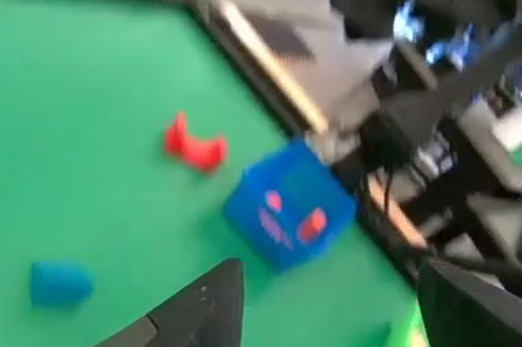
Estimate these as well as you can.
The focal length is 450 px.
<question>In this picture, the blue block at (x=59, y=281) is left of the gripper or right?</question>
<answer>The blue block at (x=59, y=281)? left.</answer>
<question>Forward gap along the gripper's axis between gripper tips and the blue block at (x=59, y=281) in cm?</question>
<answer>About 15.2 cm along the axis.</answer>
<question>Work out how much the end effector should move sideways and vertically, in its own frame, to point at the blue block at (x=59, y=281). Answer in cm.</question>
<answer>Go 15.6 cm left and 8.7 cm down.</answer>
